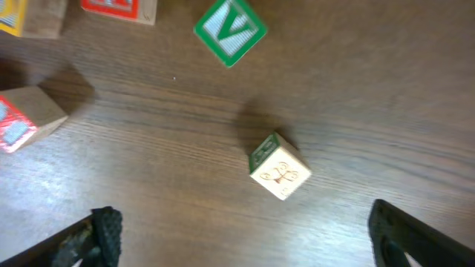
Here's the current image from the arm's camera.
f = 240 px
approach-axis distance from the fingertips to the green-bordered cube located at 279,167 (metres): 0.063
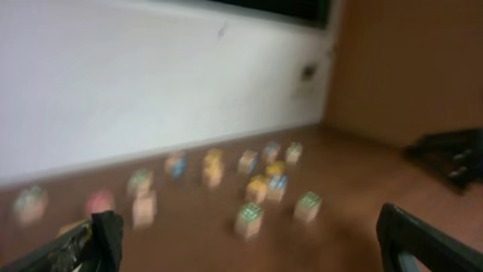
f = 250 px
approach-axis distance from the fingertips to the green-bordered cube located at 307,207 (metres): 0.274
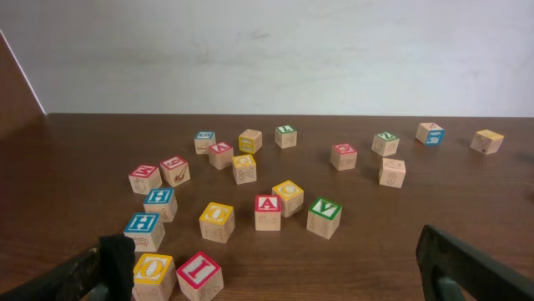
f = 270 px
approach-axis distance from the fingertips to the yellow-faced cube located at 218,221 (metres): 0.159
